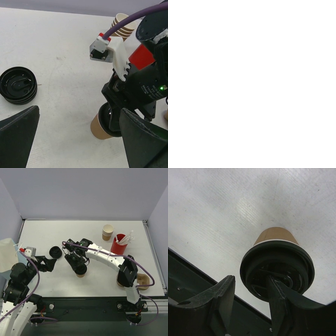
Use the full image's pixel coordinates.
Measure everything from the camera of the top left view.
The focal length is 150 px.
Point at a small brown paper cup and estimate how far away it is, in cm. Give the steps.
Position in the image: (99, 128)
Opposite edges: (92, 120), (105, 139)
Apparent span = sqrt((105 - 92)**2 + (139 - 120)**2) = 23 px
True span ~ 5.9 cm
Depth = focal length * true span / apparent span = 150 * 5.9 / 23 = 38.5 cm
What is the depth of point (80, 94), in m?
0.48
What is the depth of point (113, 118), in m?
0.30
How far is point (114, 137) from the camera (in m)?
0.45
